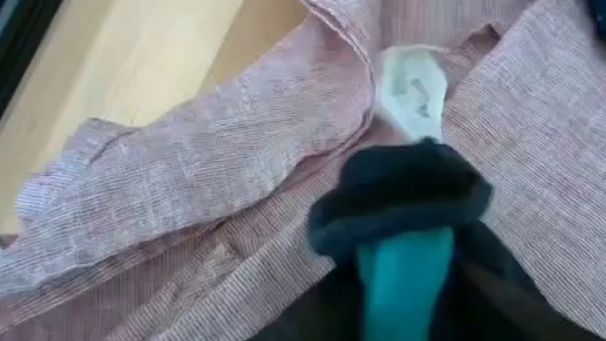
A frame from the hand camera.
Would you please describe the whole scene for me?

A pale pinkish fabric with fine stripes lies loosely folded, filling most of the view, with a light wooden surface showing at the upper left. A blurry dark and teal shape reaches in from the bottom, and a small whitish piece sits on the fabric just above it.

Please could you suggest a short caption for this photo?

Close-up of folded, finely striped fabric

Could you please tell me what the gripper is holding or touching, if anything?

The dark and teal gripper appears to be touching or pressing against the pinkish striped fabric, though blur makes it hard to tell whether it is gripping it.

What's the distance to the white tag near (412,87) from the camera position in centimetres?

15.1 centimeters from the camera.

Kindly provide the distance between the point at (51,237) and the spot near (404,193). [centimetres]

Close to 9.2 centimeters.

